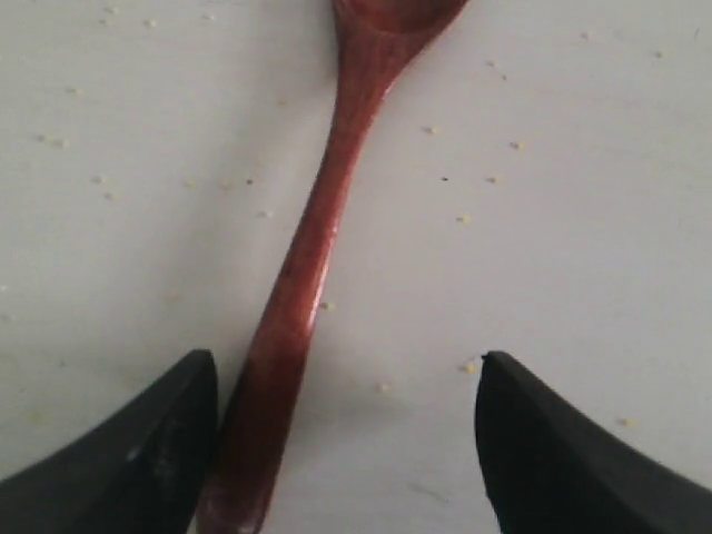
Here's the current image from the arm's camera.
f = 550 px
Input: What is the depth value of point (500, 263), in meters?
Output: 0.146 m
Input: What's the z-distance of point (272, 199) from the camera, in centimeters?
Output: 14.3 cm
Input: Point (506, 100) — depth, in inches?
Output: 6.2 in
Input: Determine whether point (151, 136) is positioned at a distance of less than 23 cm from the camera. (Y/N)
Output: Y
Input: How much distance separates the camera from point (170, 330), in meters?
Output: 0.133 m
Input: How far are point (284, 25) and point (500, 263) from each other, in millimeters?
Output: 88 mm
